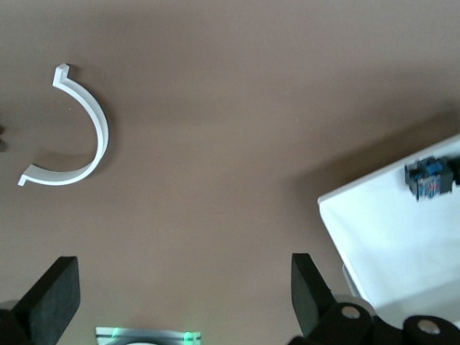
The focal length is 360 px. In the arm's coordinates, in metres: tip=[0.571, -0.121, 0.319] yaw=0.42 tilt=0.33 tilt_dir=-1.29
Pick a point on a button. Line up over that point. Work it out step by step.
Button: pixel (441, 174)
Where the gripper would land: (213, 73)
Offset right in the picture ≈ 0.272 m
Offset up in the picture ≈ -0.102 m
Picture right, in the arm's axes = (cos(yaw), sin(yaw)) = (cos(0.42), sin(0.42)) = (0.913, 0.408)
Picture up, in the arm's axes = (-sin(yaw), cos(yaw)) = (-0.408, 0.913)
Move = offset right * picture right + offset up * picture up = 0.272 * (0.913, 0.408) + (-0.102) * (-0.408, 0.913) = (0.290, 0.018) m
Target = tip + move = (0.571, -0.121) + (0.290, 0.018) = (0.861, -0.103) m
Distance to move = sqrt(0.290^2 + 0.018^2) = 0.291 m
Already lined up (within 0.02 m)? 0.291 >= 0.02, so no
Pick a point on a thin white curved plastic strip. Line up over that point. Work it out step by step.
Thin white curved plastic strip: pixel (102, 131)
Where the gripper would land: (213, 73)
Offset right in the picture ≈ -0.148 m
Offset up in the picture ≈ -0.073 m
Picture right, in the arm's axes = (cos(yaw), sin(yaw)) = (cos(0.42), sin(0.42)) = (0.913, 0.408)
Picture up, in the arm's axes = (-sin(yaw), cos(yaw)) = (-0.408, 0.913)
Move = offset right * picture right + offset up * picture up = -0.148 * (0.913, 0.408) + (-0.073) * (-0.408, 0.913) = (-0.105, -0.127) m
Target = tip + move = (0.571, -0.121) + (-0.105, -0.127) = (0.466, -0.248) m
Distance to move = sqrt((-0.105)^2 + (-0.127)^2) = 0.165 m
Already lined up (within 0.02 m)? 0.165 >= 0.02, so no
